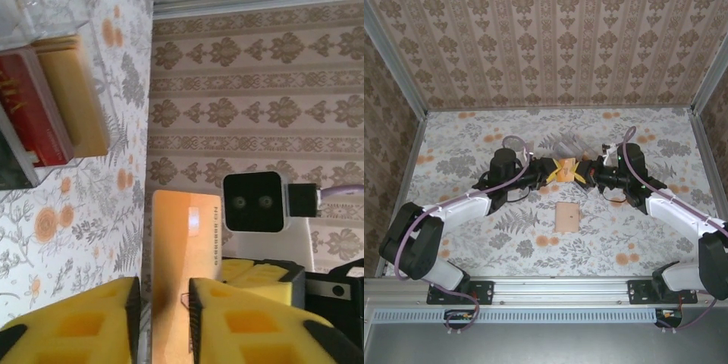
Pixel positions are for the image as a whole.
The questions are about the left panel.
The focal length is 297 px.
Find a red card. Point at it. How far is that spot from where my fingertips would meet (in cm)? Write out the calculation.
Where the fingertips would meet: at (164, 290), depth: about 9.4 cm
Red card: at (28, 106), depth: about 19.8 cm
Forward = object depth - fingertip depth = 19.8 - 9.4 = 10.4 cm
Right of the fingertips: about -9.0 cm
Down from the fingertips: about -8.5 cm
Straight-line distance = sqrt(forward^2 + right^2 + down^2) = sqrt(10.4^2 + (-9.0)^2 + (-8.5)^2) = 16.2 cm
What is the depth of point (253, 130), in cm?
66.2
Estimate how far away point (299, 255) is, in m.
0.192
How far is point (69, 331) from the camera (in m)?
0.069
